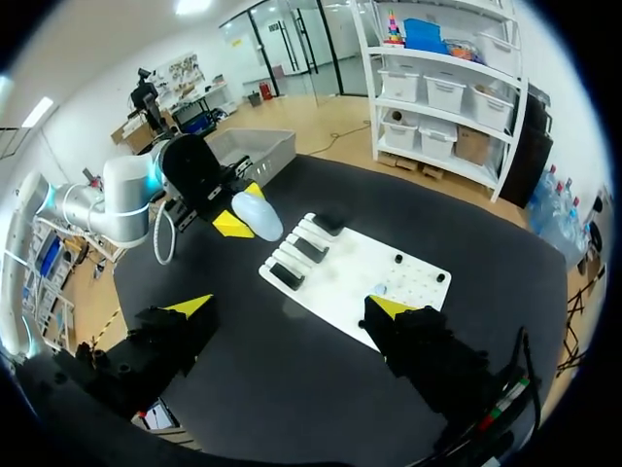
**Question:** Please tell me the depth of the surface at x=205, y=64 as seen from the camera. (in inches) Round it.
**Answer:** 122 in

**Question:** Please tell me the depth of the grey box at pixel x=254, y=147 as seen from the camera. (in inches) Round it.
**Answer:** 27 in

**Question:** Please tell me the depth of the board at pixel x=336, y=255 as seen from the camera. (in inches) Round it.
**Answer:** 13 in

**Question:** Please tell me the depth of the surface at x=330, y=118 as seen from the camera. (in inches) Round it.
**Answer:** 97 in

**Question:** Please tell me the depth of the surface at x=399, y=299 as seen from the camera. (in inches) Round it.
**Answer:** 10 in

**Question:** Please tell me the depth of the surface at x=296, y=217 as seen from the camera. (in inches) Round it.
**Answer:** 17 in

